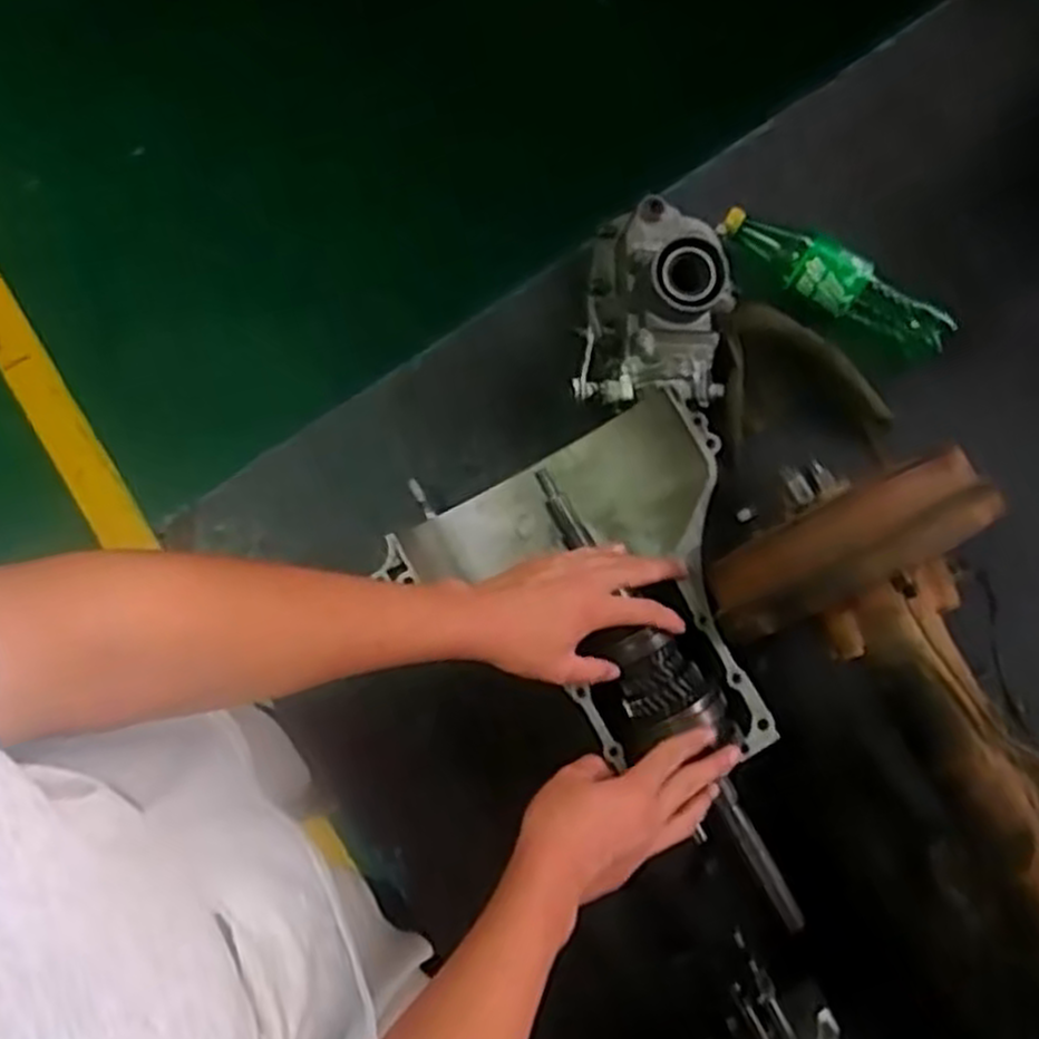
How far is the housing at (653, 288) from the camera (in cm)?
79.6
